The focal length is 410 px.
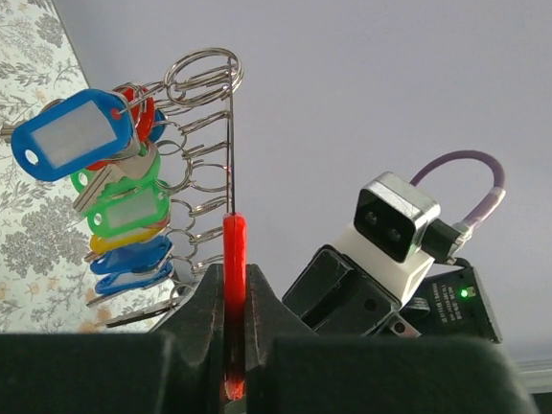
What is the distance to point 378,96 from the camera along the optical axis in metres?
0.675

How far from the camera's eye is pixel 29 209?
0.529m

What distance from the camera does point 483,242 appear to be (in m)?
0.704

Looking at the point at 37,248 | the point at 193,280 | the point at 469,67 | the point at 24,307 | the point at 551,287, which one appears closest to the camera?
the point at 24,307

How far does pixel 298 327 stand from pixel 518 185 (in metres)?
0.687

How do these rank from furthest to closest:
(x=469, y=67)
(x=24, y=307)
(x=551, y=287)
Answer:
(x=551, y=287) → (x=469, y=67) → (x=24, y=307)

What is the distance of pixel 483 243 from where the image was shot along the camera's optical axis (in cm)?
70.4

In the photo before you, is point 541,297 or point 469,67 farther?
point 541,297

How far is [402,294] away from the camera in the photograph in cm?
25.7

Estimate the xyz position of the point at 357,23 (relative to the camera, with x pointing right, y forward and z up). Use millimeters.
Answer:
(125, 650, 283)

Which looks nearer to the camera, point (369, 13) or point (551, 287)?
point (369, 13)

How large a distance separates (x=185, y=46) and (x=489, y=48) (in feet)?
1.591

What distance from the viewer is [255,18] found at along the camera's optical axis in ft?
2.251

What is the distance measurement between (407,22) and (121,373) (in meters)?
0.698

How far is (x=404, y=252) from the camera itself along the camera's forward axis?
0.252 meters

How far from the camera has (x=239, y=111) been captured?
0.740 meters

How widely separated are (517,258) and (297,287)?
0.589m

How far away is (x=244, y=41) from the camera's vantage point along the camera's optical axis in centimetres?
70.2

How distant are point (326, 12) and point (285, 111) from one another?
165mm

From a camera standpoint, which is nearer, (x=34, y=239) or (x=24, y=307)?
(x=24, y=307)

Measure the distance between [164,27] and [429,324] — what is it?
2.184 feet

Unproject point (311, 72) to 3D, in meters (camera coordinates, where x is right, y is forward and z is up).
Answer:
(0.058, 0.690, 0.222)

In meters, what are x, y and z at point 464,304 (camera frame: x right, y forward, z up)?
(0.131, 0.296, -0.068)
